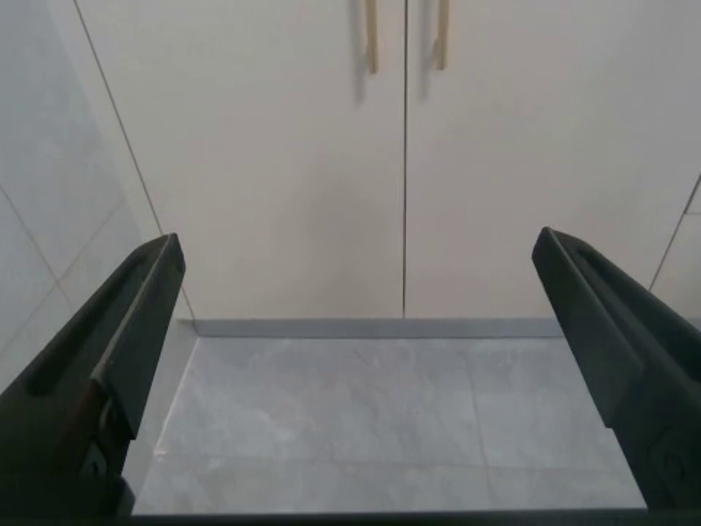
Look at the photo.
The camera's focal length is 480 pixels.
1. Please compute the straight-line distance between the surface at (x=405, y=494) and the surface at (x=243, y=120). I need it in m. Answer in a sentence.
The distance from the surface at (x=405, y=494) to the surface at (x=243, y=120) is 0.629 m.
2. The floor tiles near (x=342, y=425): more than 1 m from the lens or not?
No.
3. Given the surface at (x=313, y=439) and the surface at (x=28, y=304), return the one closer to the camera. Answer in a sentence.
The surface at (x=313, y=439) and the surface at (x=28, y=304) differ in depth, and the closer of them is the surface at (x=28, y=304).
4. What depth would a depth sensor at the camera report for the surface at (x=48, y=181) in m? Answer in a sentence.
The camera sees the surface at (x=48, y=181) at a depth of 0.567 m.
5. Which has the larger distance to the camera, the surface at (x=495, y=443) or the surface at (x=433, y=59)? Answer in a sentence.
Comparing the surface at (x=433, y=59) and the surface at (x=495, y=443), the more distant object is the surface at (x=495, y=443).
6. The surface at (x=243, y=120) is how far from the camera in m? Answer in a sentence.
Looking through the camera, the surface at (x=243, y=120) is about 0.667 m away.
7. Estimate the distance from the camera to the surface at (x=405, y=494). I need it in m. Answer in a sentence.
The z-distance from the camera to the surface at (x=405, y=494) is 0.760 m.
